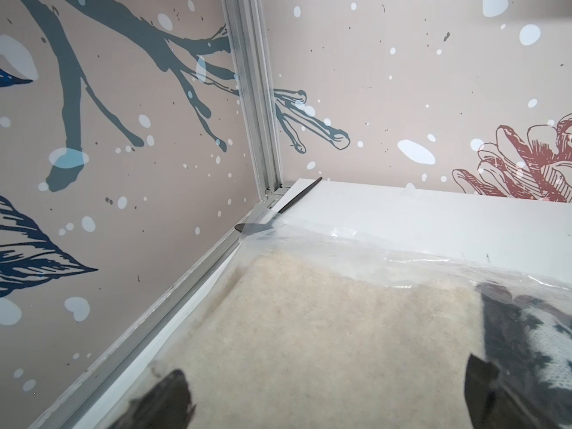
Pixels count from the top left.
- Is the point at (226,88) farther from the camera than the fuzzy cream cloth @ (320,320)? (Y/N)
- Y
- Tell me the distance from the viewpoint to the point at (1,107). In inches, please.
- It's about 10.0in away.
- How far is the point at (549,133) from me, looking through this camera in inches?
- Maybe 14.2in.
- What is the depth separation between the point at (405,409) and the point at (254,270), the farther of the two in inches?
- About 4.6in.
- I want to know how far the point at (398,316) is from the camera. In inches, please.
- Roughly 7.8in from the viewpoint.
